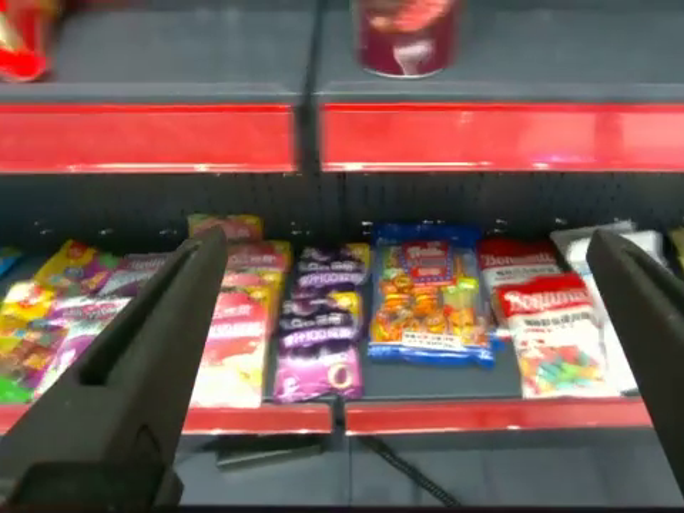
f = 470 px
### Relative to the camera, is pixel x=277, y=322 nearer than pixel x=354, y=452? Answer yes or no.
yes

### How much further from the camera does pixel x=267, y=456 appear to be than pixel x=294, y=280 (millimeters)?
183

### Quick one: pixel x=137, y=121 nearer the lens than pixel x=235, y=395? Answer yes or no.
yes

